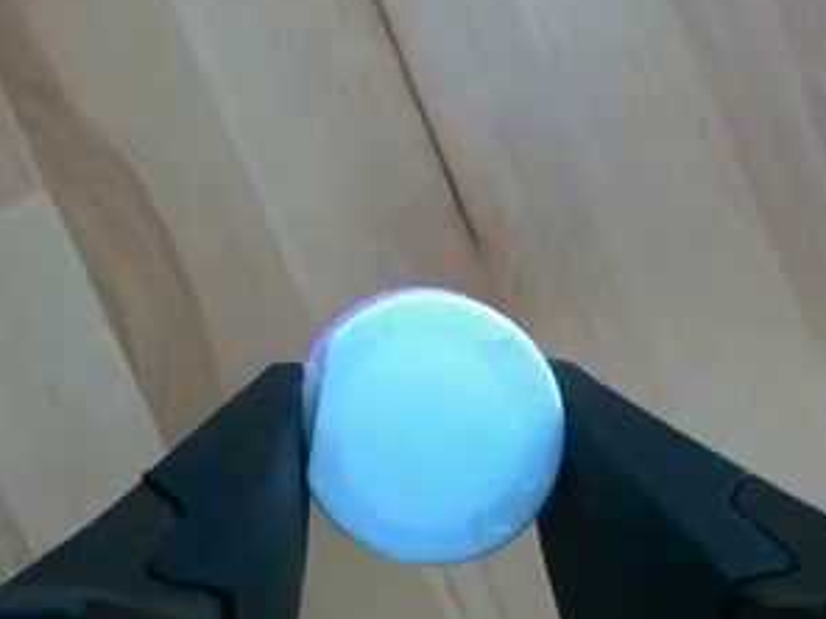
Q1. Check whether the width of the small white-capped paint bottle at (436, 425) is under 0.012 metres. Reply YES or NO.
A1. NO

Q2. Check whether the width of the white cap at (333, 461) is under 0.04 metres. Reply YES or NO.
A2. YES

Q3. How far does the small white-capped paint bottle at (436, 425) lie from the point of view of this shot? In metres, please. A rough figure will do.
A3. 0.09 metres

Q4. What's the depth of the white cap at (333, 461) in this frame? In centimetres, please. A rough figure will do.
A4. 9 centimetres

